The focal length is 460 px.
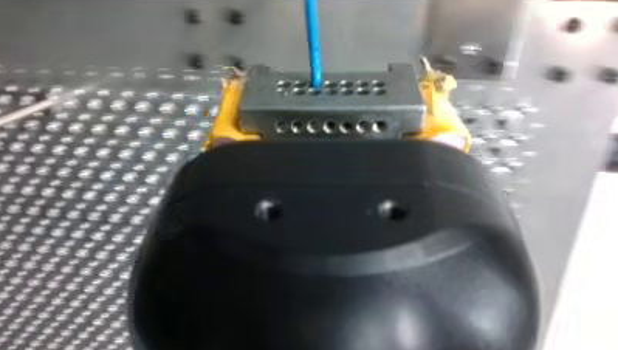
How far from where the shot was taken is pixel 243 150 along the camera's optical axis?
10.9 cm

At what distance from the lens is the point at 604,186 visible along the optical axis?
0.34 metres

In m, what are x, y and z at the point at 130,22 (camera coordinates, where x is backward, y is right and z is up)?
(-0.333, -0.126, 0.108)

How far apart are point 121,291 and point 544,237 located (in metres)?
0.37

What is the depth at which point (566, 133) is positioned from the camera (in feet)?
1.02

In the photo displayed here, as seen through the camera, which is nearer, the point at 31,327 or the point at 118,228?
the point at 118,228

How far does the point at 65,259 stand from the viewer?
1.435 ft

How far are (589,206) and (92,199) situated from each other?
393 millimetres

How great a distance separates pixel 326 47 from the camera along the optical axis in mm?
316

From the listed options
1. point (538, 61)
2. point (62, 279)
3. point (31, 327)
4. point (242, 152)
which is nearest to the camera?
point (242, 152)

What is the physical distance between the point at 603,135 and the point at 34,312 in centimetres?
52.9

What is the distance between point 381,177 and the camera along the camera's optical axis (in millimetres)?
99

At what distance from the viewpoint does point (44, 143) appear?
388 millimetres

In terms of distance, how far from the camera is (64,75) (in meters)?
0.36

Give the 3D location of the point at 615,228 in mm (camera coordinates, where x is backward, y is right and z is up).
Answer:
(-347, 231, -40)

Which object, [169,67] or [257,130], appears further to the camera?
[169,67]

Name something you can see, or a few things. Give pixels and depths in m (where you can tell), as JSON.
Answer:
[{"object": "blue cable", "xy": [316, 39]}, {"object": "connector", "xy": [335, 118], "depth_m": 0.141}]
